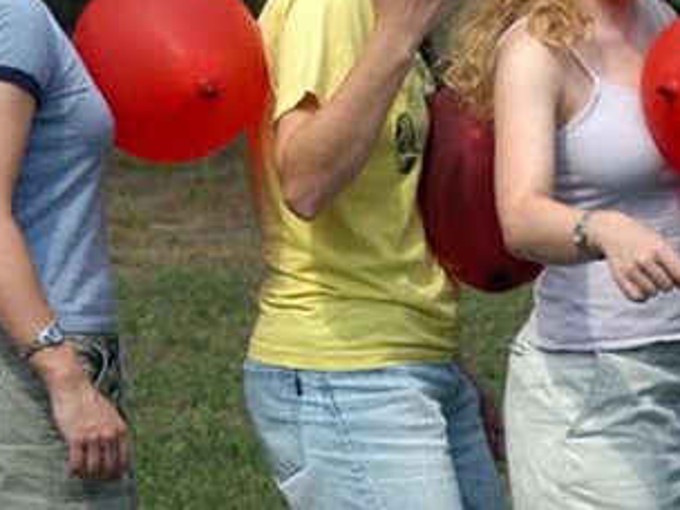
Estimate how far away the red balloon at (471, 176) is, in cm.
832.1
